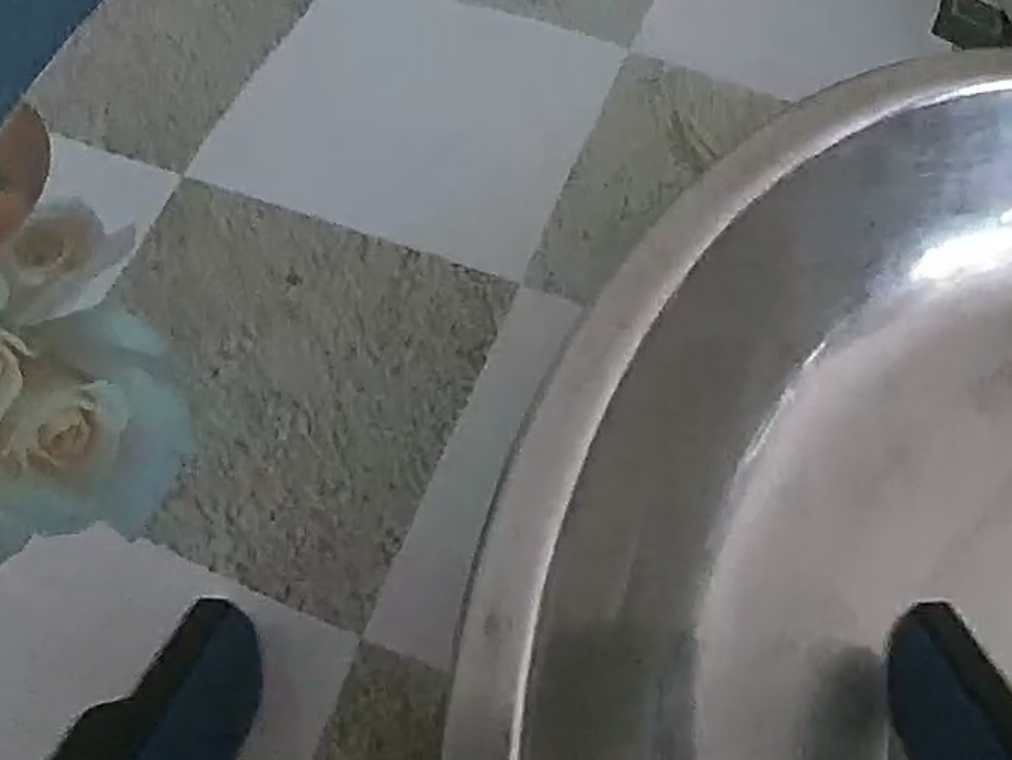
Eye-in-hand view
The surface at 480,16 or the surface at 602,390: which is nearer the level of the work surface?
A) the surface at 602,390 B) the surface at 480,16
B) the surface at 480,16
